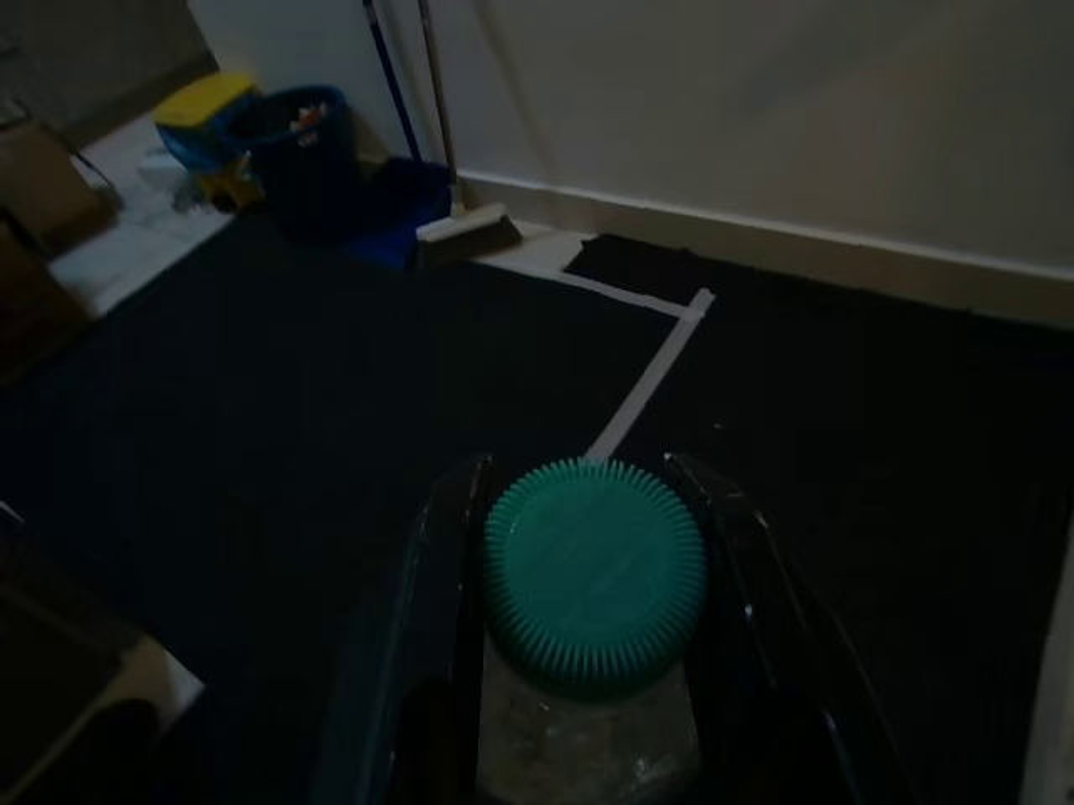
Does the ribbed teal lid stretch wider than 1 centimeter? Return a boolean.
true

